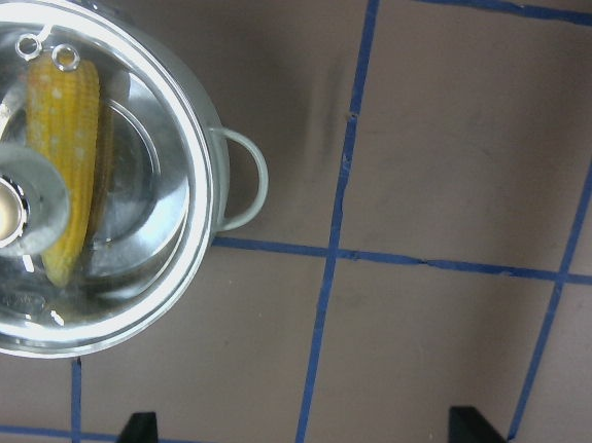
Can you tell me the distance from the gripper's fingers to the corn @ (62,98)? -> about 281 mm
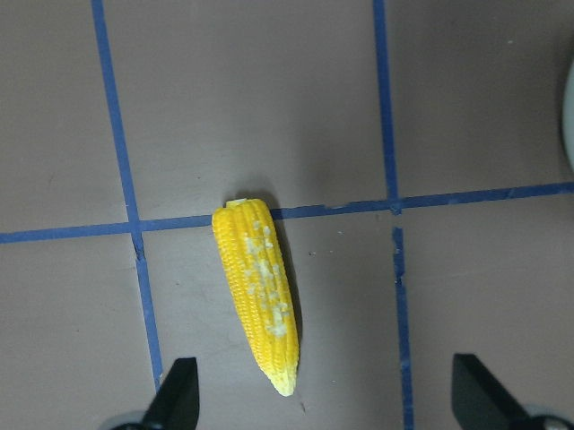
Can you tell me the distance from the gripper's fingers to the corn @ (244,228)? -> about 188 mm
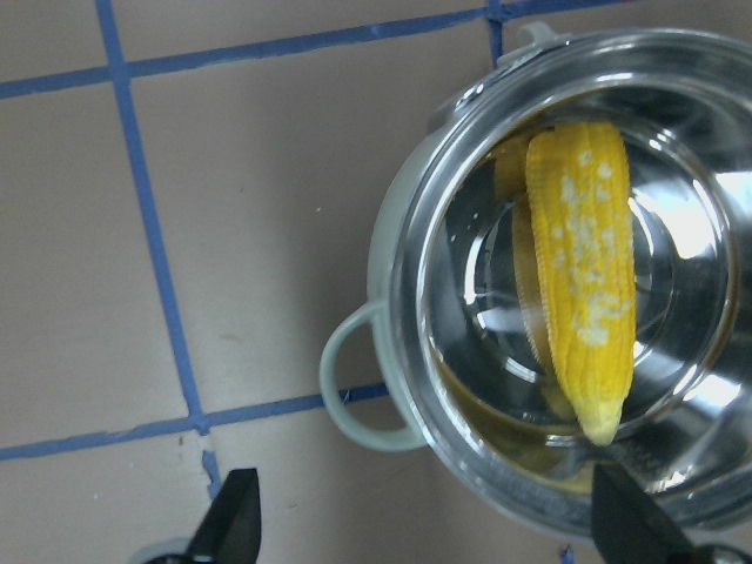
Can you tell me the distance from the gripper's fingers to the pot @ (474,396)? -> about 177 mm
